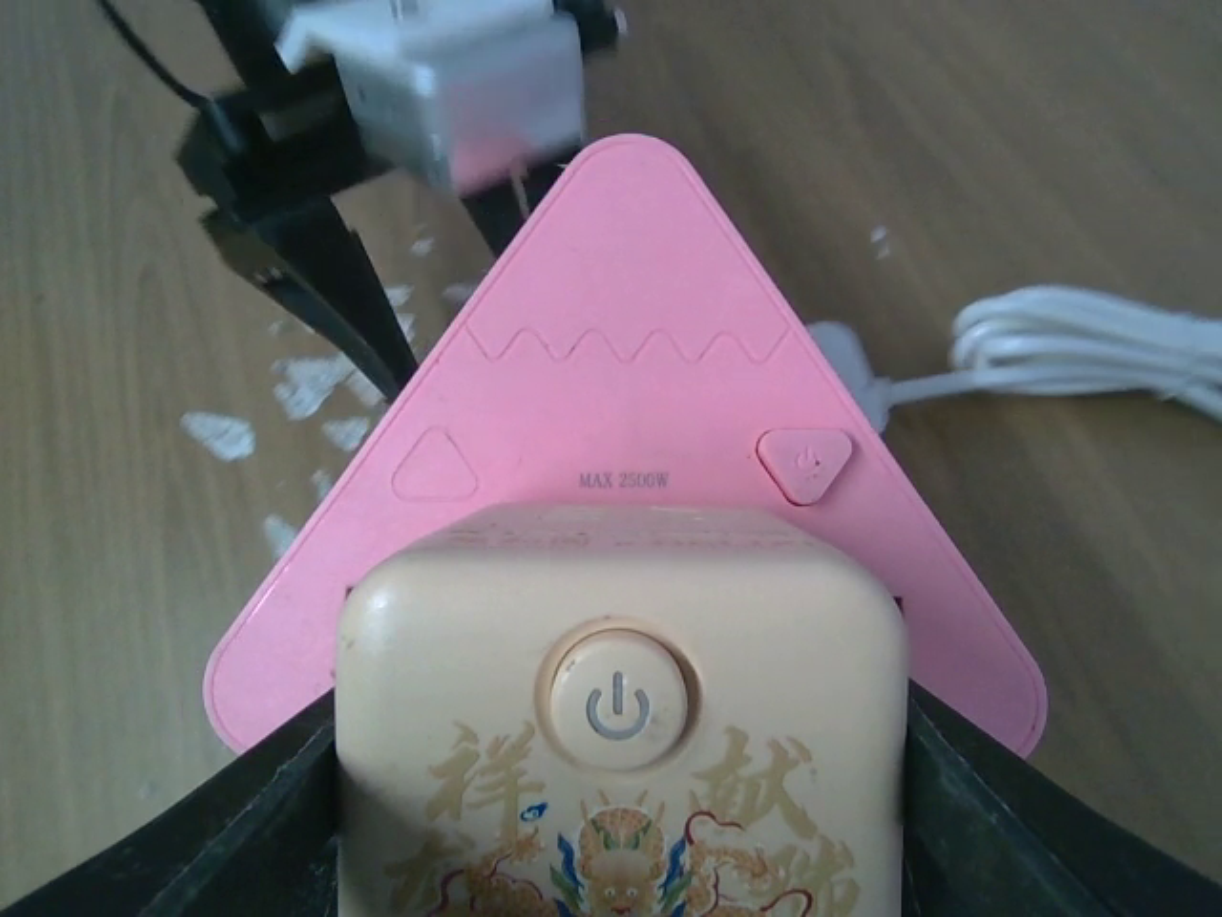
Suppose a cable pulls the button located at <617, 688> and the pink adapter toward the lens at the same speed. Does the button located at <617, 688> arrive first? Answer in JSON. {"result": "yes"}
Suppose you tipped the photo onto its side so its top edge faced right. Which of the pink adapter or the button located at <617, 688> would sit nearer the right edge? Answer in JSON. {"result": "the pink adapter"}
